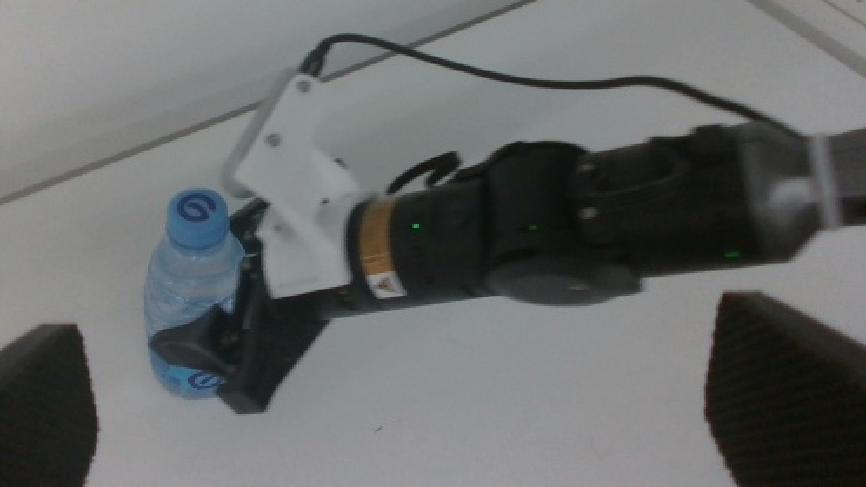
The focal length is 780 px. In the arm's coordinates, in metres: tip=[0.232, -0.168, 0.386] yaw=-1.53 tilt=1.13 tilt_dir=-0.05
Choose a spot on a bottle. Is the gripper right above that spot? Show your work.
Bottle: pixel (199, 253)
Where the gripper would land: below the image
Gap right in the image: about -0.056 m
Gap up in the image: about 0.204 m
Image right, in the arm's axes = (cos(yaw), sin(yaw)) = (cos(-1.53), sin(-1.53)) = (0.041, -0.999)
Image up, in the arm's axes = (-sin(yaw), cos(yaw)) = (0.999, 0.041)
Move = gap right * image right + gap up * image up = -0.056 * (0.041, -0.999) + 0.204 * (0.999, 0.041) = (0.201, 0.064) m
New position = tip + move = (0.232, -0.168) + (0.201, 0.064) = (0.433, -0.104) m
Distance to move = sqrt(0.201^2 + 0.064^2) = 0.211 m
Lined up (within 0.02 m)? 0.211 >= 0.02, so no
